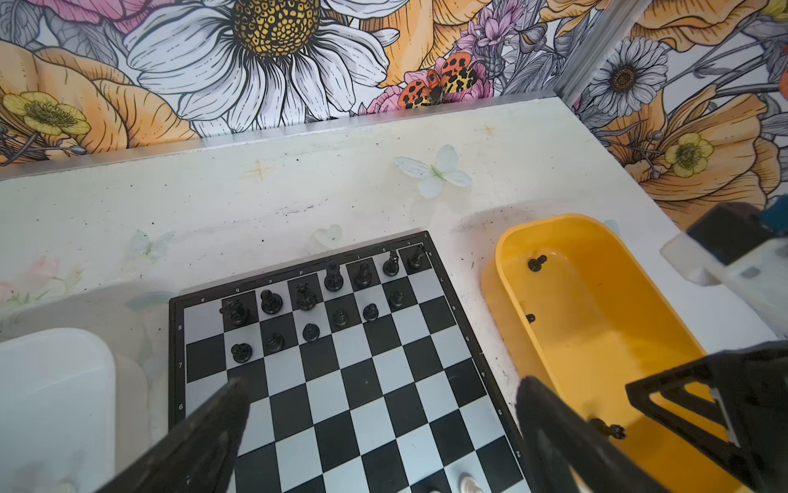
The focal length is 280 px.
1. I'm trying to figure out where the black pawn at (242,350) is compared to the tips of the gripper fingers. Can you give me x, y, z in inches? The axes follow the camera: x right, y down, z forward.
(-4.9, 1.6, 5.9)
